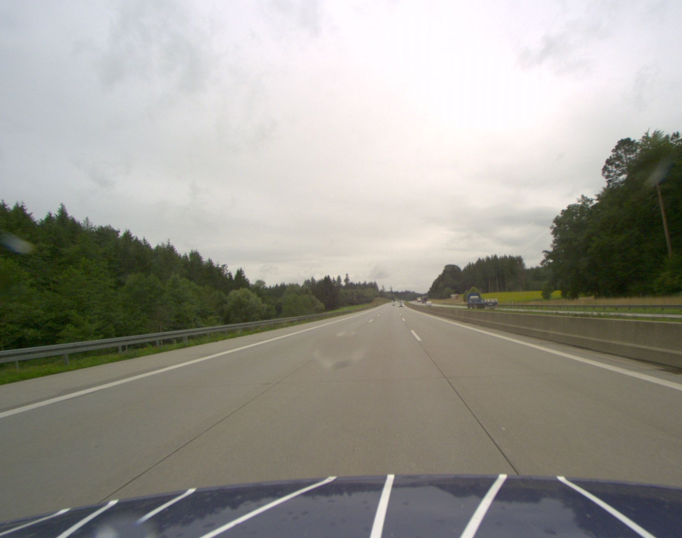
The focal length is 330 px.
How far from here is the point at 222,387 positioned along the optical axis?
7577mm

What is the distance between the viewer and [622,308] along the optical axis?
33908 mm

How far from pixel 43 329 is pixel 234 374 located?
1571 inches

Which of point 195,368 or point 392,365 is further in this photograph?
point 195,368

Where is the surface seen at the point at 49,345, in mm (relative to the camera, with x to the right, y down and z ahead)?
(-29517, 8254, 38749)

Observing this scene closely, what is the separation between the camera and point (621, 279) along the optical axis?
200ft

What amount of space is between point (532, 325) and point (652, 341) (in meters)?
6.81

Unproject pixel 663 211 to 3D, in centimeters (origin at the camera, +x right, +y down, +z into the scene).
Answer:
(5392, -989, 4910)

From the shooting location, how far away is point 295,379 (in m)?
7.83

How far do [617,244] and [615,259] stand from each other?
7854 millimetres

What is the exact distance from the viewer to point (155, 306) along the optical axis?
5234 cm

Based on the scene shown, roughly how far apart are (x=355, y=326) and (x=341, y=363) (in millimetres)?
16788

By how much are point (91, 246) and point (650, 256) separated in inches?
3853

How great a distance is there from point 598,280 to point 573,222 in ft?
53.8

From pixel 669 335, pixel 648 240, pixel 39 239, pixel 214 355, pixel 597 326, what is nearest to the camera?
pixel 669 335

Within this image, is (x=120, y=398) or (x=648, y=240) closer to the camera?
(x=120, y=398)

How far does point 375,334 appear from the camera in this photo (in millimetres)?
18944

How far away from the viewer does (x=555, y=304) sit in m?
43.9

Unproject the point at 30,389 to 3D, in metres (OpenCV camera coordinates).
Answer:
(-7.23, 2.95, 8.83)

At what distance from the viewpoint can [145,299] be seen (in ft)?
171

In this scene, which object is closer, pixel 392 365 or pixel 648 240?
pixel 392 365

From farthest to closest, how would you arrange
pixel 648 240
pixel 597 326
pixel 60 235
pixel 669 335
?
1. pixel 60 235
2. pixel 648 240
3. pixel 597 326
4. pixel 669 335

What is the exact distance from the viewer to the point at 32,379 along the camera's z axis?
963 centimetres
